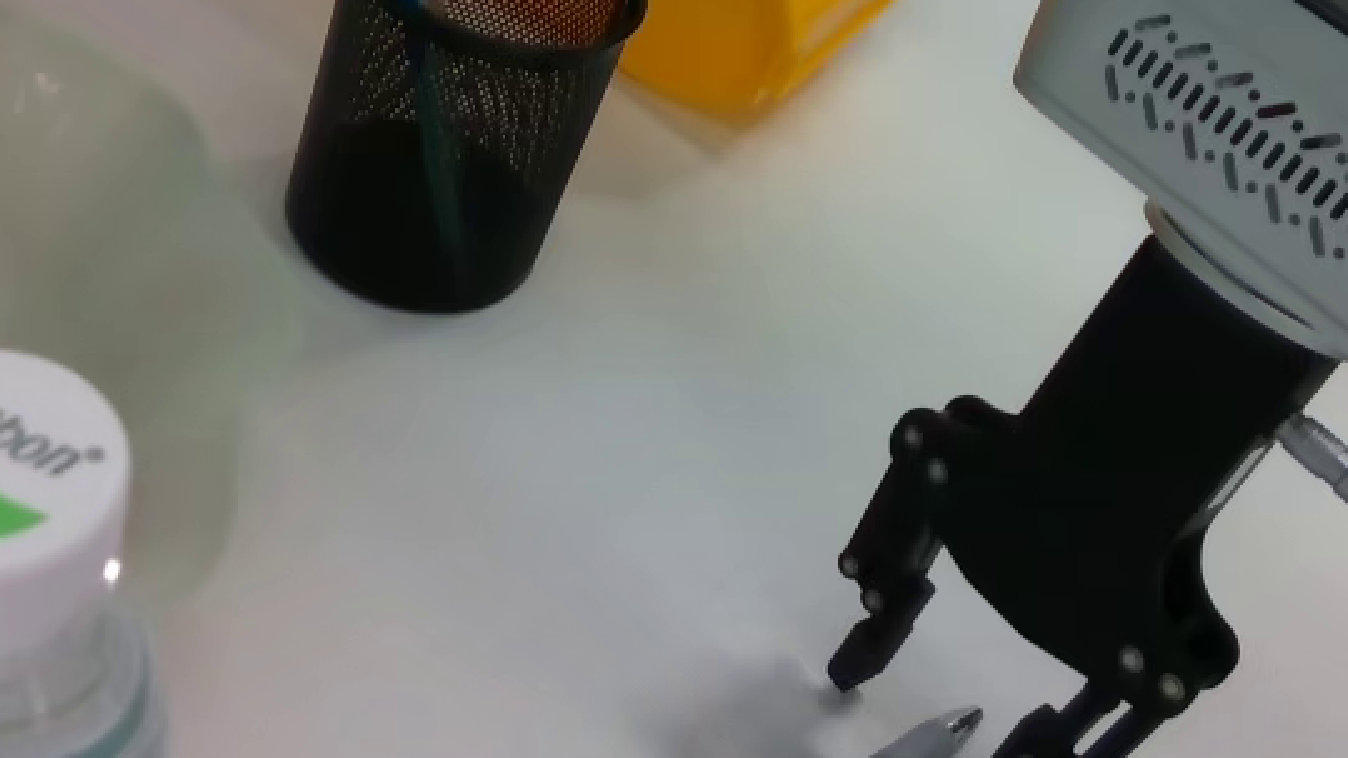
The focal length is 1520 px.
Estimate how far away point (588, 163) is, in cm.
52.4
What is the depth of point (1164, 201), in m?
0.22
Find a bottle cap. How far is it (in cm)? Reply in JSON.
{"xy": [6, 469], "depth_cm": 18.9}
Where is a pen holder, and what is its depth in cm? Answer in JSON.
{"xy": [456, 93], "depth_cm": 39.9}
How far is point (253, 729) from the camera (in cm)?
33.8
